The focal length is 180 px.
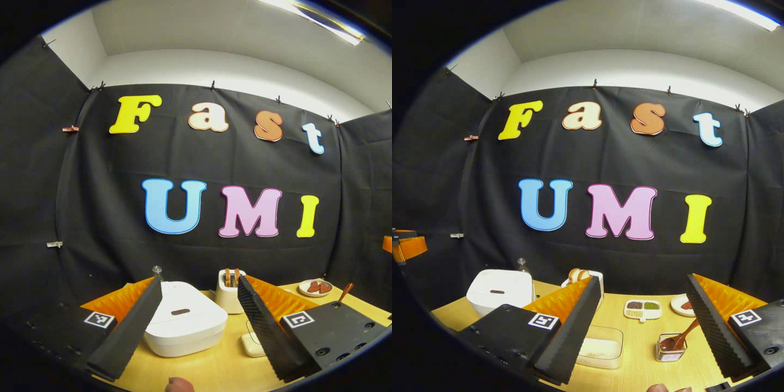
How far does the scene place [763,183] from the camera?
0.61m

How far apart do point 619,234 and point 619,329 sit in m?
0.54

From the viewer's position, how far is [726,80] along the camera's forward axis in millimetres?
1045

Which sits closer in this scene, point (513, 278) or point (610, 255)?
point (513, 278)

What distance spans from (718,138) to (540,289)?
4.686 feet

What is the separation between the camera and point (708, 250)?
75.7 centimetres

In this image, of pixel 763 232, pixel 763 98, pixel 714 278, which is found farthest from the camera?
pixel 763 98

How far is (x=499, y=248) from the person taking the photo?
3.120 feet

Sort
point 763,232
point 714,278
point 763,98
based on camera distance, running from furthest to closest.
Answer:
1. point 763,98
2. point 714,278
3. point 763,232

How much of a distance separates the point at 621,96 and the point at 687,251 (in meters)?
1.15

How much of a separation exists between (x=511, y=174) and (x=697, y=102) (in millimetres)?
1310

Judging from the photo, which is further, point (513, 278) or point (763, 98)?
point (763, 98)

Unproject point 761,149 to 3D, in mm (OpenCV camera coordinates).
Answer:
(1011, -354, 625)

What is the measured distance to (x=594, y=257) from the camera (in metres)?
0.89

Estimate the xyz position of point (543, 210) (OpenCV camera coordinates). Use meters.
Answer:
(-0.250, 0.091, 0.960)

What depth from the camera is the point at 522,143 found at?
992 millimetres

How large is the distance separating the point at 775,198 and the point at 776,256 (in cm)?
36.4

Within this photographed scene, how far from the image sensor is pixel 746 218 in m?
0.71

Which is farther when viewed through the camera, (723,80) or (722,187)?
(723,80)

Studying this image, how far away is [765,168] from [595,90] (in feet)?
4.07

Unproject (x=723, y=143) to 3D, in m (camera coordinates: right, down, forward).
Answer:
(0.816, -0.391, 0.805)

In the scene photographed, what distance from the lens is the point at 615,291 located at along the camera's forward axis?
2.766ft

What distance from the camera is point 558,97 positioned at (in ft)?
3.36
